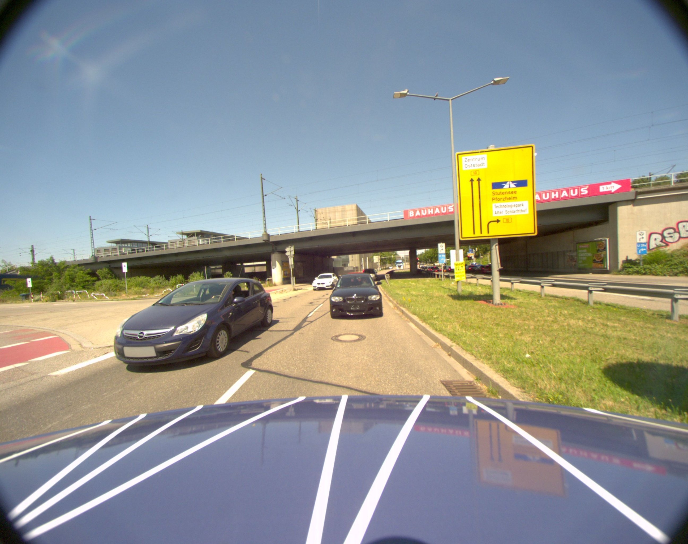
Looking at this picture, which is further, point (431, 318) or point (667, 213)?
point (667, 213)

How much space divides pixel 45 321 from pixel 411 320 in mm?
17400

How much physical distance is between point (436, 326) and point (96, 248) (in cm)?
6769

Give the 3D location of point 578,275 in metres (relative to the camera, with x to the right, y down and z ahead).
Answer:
(21.60, 0.11, 22.36)

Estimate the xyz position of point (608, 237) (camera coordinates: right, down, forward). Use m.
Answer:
(22.97, -3.25, 21.07)

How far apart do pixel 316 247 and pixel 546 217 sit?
25590 mm

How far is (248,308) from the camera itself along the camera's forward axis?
5.72 meters

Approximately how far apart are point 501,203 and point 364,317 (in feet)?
19.7

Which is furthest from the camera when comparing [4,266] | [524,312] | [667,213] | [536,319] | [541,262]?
[4,266]

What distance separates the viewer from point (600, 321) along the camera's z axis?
6119 mm

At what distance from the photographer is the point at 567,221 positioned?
22.8 metres

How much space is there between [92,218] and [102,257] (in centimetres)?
782

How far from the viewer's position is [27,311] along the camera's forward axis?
17068 millimetres

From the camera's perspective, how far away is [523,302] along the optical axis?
28.4 feet

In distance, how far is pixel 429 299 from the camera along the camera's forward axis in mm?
10713

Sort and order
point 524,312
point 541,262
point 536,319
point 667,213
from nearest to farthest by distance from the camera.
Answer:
point 536,319
point 524,312
point 667,213
point 541,262

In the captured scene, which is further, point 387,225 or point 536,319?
point 387,225

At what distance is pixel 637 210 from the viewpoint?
19.6m

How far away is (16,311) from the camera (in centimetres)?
1743

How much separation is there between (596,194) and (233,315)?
29.1m

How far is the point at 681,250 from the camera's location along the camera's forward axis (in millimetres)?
17634

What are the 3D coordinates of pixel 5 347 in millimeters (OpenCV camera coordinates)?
(-9610, 2064, 6831)

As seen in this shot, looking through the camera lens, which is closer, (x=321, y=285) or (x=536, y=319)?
(x=536, y=319)
